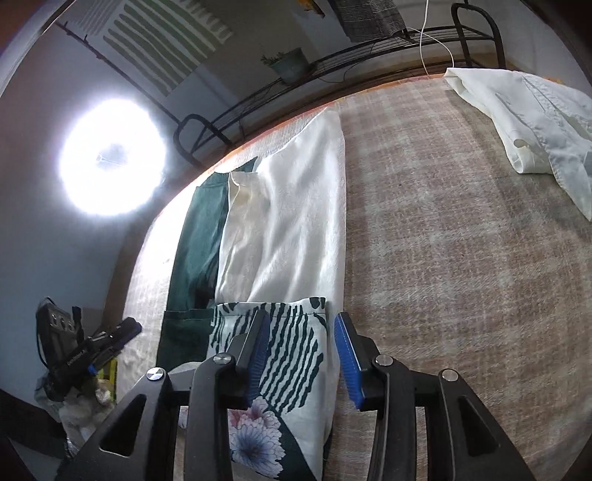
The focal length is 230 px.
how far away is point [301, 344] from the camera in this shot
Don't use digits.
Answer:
seventeen centimetres
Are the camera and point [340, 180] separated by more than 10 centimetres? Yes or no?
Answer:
yes
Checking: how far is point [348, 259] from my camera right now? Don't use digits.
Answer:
nineteen centimetres
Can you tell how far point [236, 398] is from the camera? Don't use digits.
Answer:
six centimetres
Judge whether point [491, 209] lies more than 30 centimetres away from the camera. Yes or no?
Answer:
no
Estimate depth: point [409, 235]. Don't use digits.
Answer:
sixteen centimetres
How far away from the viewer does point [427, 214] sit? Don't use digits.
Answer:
sixteen centimetres
